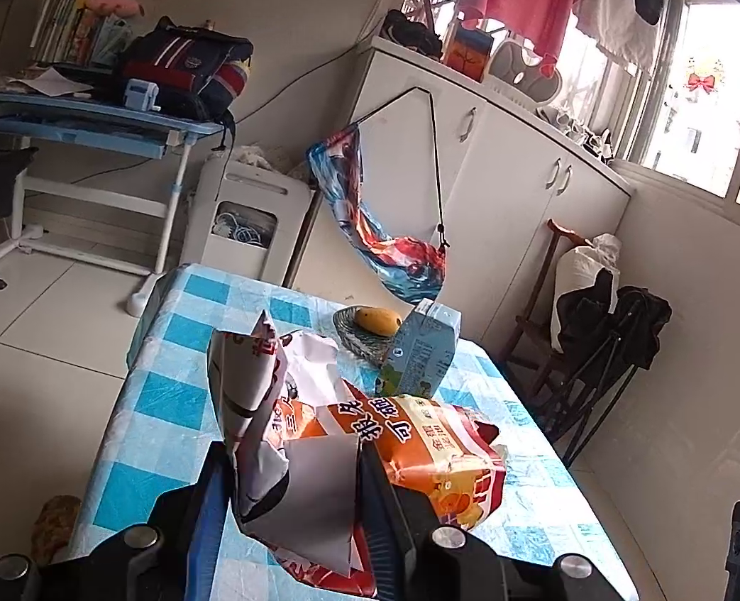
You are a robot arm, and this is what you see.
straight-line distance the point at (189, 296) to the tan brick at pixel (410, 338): Not in view
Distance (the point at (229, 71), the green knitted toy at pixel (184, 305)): No green knitted toy visible
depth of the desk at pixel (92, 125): 94 cm
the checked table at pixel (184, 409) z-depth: 32 cm
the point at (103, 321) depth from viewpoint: 105 cm
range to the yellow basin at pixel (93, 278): Not in frame
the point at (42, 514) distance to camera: 46 cm
